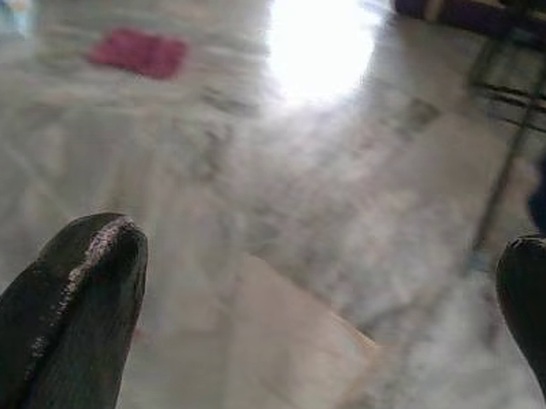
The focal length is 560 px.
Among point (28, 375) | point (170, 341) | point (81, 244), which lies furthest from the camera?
point (170, 341)

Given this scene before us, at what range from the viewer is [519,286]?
0.09 metres

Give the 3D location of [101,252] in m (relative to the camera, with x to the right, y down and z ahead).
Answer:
(-0.024, 0.007, 0.080)

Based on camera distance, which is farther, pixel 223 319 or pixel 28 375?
pixel 223 319

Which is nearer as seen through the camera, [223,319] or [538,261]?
[538,261]

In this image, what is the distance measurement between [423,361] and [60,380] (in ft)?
3.30

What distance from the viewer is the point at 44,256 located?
0.08m

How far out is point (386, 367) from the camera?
97.2cm

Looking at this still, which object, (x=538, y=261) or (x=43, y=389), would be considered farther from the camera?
(x=538, y=261)

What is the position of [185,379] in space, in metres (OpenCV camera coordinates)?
(-0.142, 0.285, 0.913)

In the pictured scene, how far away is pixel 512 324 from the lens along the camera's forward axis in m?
0.10

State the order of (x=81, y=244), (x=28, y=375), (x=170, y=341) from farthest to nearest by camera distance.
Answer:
(x=170, y=341)
(x=81, y=244)
(x=28, y=375)

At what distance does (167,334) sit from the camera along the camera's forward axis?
96.5cm

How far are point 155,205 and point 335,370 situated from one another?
51.0 centimetres

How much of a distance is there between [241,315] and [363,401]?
0.849ft

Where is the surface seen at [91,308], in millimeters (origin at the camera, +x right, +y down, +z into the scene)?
(-23, 13, 73)

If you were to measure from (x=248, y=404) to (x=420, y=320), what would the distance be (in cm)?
37.3

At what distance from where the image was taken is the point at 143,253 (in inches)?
3.84

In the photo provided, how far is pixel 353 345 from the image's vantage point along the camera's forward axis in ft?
3.26

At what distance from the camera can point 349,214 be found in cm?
124.9

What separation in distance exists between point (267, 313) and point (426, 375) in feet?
0.99

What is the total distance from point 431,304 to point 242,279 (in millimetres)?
374

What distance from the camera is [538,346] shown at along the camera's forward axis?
0.09m
